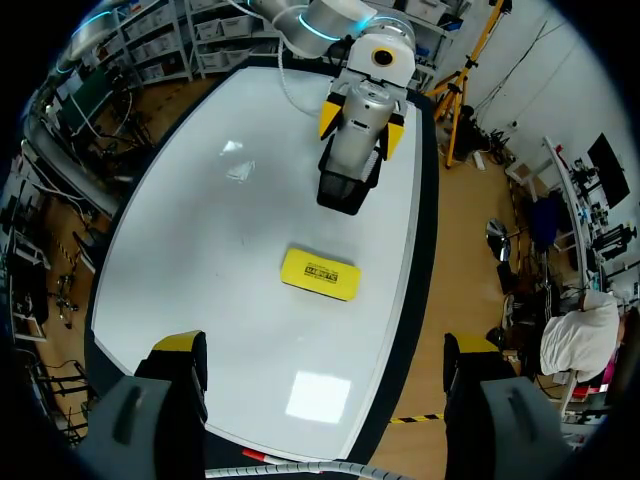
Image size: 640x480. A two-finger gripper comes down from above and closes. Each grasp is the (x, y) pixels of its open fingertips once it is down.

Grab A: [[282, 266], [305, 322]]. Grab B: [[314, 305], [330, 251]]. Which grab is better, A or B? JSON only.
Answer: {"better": "B", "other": "finger_hits_object"}

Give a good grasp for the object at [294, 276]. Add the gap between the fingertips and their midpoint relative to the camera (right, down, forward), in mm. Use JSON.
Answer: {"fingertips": [[312, 299], [326, 255]], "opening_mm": 70, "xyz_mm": [-8, 47, 306]}

